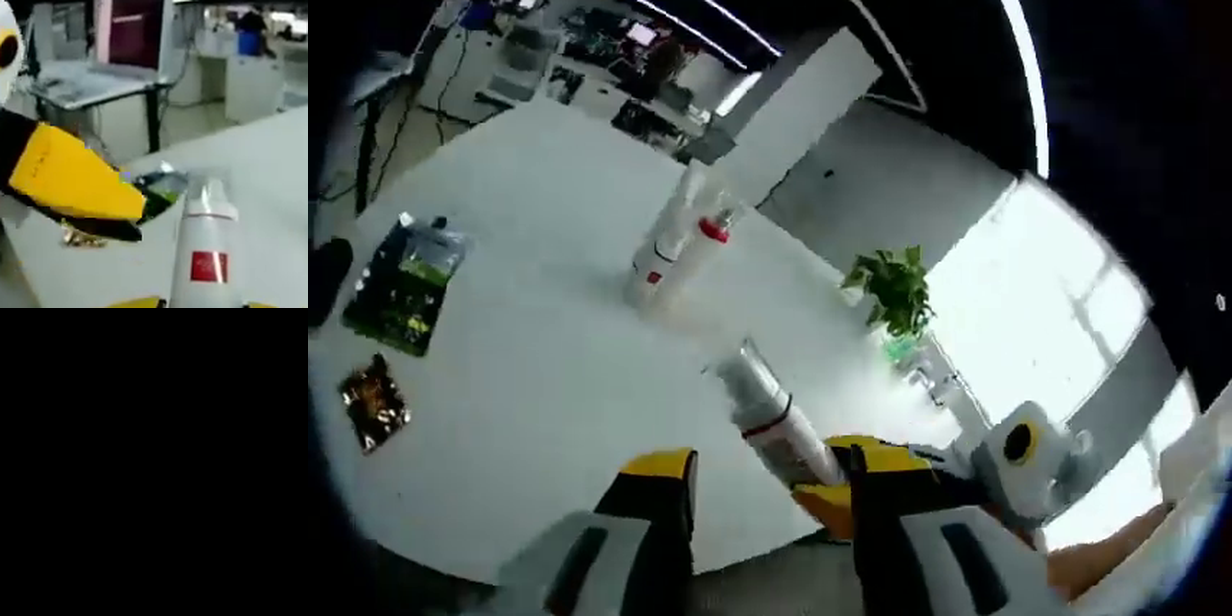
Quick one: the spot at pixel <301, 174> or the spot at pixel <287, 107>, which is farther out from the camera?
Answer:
The spot at pixel <287, 107>.
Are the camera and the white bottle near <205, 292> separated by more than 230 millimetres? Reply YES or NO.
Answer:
NO.
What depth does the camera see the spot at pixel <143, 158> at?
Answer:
607 millimetres.
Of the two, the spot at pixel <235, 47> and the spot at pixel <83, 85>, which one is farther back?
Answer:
The spot at pixel <235, 47>.
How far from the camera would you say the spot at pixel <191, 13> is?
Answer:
4065 millimetres.
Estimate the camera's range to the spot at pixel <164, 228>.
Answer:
394 millimetres.
